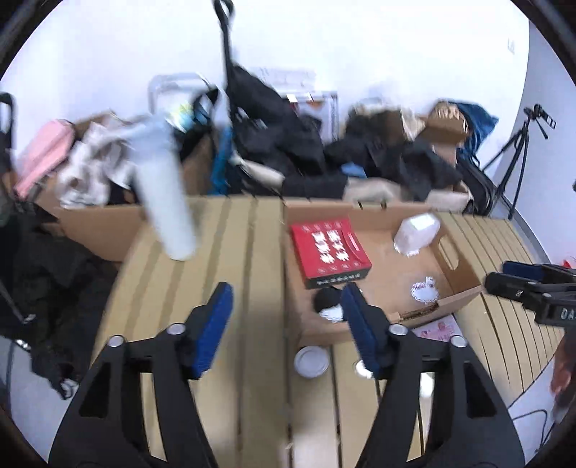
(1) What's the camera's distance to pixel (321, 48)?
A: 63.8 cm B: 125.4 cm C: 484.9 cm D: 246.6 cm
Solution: A
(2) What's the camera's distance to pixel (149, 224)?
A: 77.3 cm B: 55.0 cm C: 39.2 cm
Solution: C
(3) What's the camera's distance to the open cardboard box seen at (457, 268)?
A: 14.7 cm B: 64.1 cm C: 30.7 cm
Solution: C
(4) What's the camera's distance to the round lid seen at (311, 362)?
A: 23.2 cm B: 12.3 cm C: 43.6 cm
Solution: A
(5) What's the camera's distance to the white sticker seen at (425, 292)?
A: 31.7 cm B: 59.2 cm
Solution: A
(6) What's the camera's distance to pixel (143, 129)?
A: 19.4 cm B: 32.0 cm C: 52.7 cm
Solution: A
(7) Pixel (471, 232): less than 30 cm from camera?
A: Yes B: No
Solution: B
